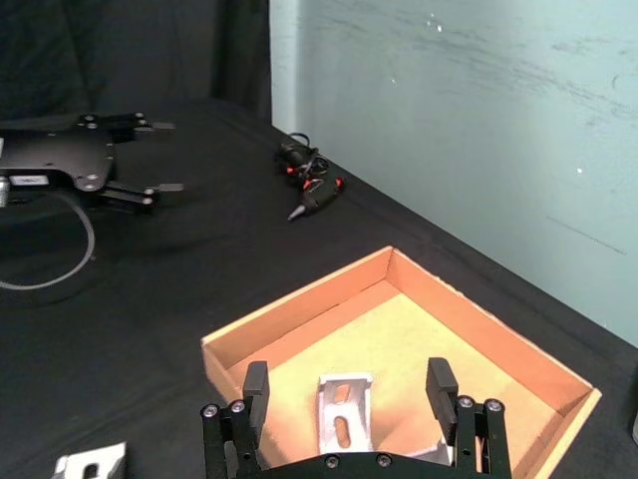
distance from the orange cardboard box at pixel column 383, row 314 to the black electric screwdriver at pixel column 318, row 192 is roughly 7.7 inches
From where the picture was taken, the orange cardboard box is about 14.2 inches away.
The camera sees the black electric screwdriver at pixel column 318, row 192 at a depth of 19.5 inches.
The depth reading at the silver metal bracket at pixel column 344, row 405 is 11.0 inches.
